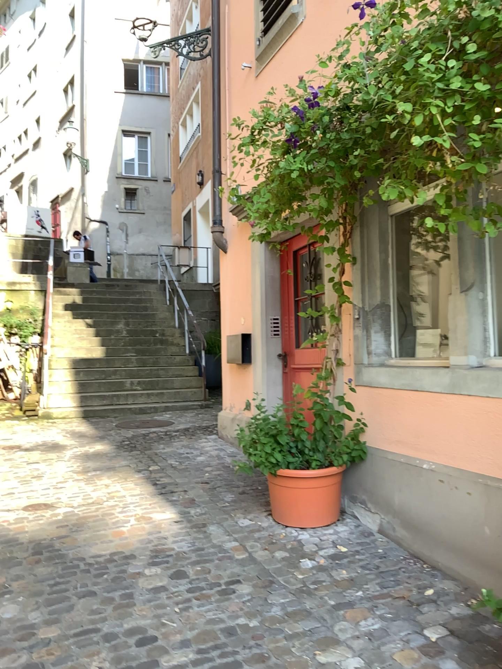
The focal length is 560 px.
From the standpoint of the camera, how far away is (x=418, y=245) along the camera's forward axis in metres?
3.70

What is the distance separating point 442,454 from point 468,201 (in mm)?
1260

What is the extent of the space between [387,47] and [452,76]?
0.36 metres

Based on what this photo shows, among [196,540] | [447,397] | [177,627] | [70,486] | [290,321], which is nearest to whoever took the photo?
[177,627]

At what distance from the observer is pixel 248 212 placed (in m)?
3.29

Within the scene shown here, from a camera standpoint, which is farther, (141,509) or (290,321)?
(290,321)

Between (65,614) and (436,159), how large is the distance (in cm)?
249

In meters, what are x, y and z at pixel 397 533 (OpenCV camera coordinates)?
(0.80, 1.10, 3.06)

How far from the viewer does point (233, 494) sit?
12.9 ft

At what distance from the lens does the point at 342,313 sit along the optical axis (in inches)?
141

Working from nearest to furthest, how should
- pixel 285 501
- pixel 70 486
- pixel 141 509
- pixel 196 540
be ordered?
1. pixel 196 540
2. pixel 285 501
3. pixel 141 509
4. pixel 70 486

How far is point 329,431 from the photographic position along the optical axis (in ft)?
11.4

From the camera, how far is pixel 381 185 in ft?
8.02

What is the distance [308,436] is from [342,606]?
1.21 meters

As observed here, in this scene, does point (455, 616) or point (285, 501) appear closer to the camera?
point (455, 616)

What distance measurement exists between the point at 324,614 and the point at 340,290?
6.30 feet

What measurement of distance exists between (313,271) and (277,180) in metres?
1.24

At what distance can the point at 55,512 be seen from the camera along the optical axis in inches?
140

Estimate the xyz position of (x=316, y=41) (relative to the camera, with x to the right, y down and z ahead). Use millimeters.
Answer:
(473, -2138, 4098)

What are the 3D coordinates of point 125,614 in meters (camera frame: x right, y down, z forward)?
(-0.54, 1.21, 2.40)

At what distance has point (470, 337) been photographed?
2.71m

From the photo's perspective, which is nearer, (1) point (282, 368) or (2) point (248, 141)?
(2) point (248, 141)

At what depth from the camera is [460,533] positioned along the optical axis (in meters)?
2.63
